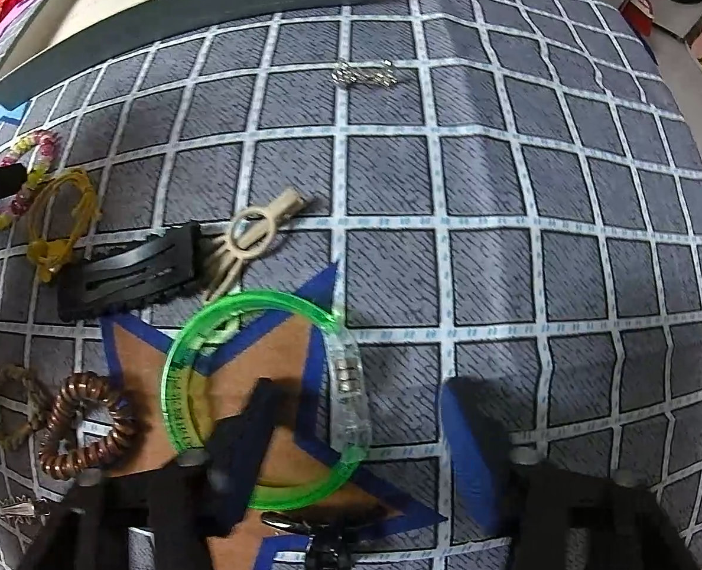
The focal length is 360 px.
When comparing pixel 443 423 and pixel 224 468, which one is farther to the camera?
pixel 443 423

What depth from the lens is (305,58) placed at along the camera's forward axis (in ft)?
0.44

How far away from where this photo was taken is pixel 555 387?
0.10 meters

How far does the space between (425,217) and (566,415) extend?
8.3 cm

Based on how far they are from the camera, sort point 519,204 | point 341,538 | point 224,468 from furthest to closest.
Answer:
1. point 519,204
2. point 341,538
3. point 224,468

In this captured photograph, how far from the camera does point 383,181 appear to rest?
12.0 cm

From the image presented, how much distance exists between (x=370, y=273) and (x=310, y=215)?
0.03m

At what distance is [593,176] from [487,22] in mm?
97

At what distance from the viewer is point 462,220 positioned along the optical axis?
4.56 inches

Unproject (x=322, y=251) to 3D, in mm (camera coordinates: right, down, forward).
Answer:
(-9, -10, 114)

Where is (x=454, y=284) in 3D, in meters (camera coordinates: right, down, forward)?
(0.032, 0.000, 0.111)

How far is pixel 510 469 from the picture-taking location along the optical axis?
0.218 feet

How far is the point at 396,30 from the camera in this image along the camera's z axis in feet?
0.45

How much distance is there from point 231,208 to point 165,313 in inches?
1.68

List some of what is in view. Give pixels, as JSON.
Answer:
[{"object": "brown star", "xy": [272, 459]}, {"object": "green bangle", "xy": [182, 385]}]

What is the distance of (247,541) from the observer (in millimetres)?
93

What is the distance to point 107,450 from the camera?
0.319ft

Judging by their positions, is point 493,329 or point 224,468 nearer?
point 224,468
